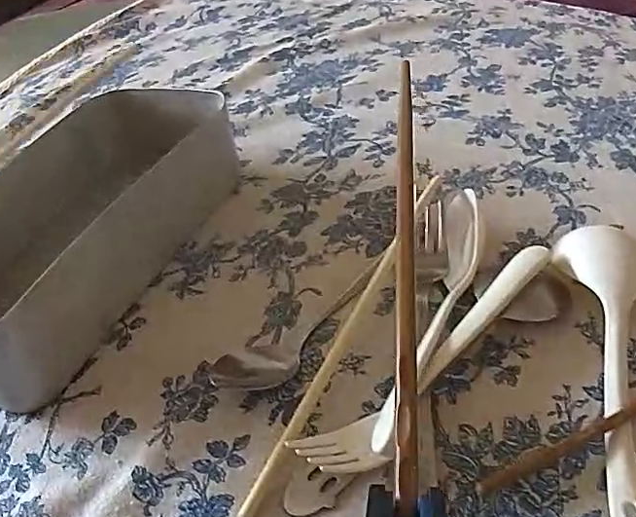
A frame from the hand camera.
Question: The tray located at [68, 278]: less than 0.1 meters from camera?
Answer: No.

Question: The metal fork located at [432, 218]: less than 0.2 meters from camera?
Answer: No.

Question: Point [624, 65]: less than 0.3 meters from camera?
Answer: No.

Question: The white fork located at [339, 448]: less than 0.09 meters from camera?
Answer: No.

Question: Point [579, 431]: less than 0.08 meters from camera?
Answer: No.

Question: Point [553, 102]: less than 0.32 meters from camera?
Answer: No.

